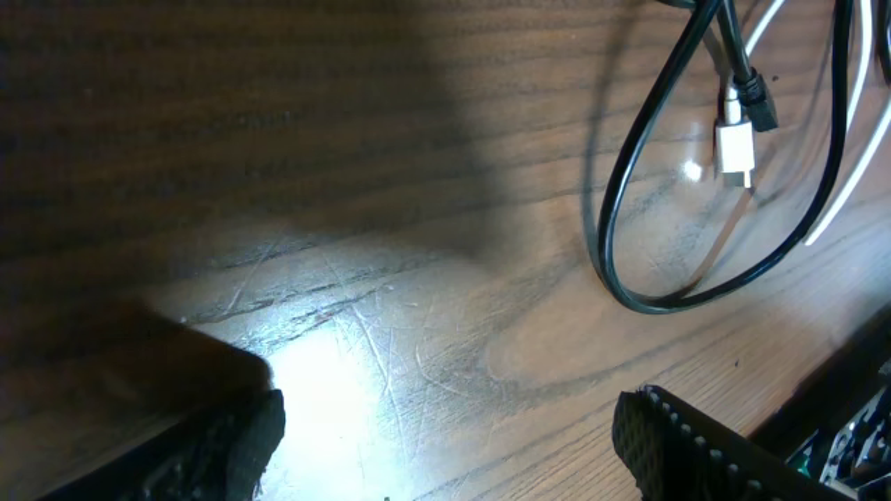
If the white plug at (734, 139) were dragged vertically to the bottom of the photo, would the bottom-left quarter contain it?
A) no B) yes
A
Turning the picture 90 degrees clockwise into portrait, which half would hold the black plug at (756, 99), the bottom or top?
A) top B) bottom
B
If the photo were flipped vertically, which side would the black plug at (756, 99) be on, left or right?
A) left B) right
B
